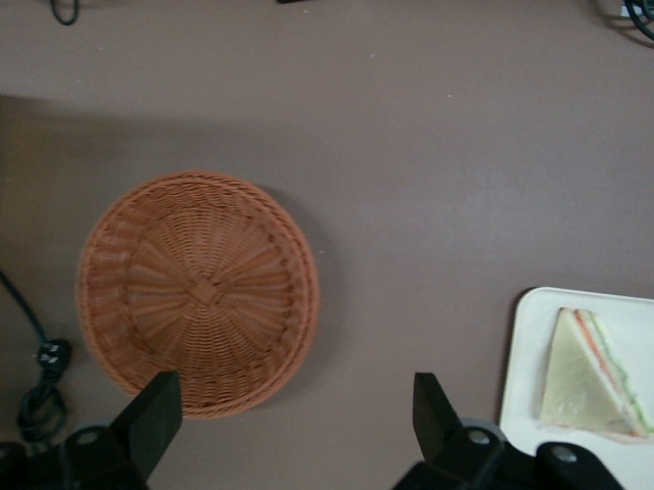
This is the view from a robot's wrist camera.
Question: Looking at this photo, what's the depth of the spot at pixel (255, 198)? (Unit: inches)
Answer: 17.7 in

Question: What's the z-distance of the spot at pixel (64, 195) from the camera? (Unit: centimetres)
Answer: 52.4 cm

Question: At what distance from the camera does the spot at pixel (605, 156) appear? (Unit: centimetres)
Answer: 48.2 cm

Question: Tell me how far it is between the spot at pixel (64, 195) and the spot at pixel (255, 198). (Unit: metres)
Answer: 0.279 m

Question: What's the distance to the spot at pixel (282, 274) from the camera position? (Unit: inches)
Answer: 19.4 in

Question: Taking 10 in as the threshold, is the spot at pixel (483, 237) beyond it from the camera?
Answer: Yes

